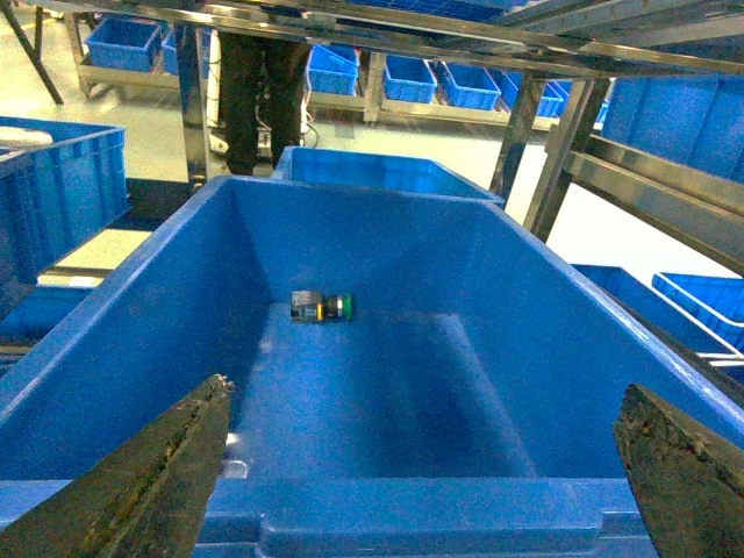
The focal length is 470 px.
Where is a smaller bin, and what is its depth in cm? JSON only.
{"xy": [372, 169], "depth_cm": 101.3}
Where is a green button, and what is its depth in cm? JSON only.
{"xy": [322, 306], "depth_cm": 60.4}
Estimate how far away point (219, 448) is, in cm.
9.4
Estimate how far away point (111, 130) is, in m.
0.861
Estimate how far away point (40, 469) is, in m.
0.202
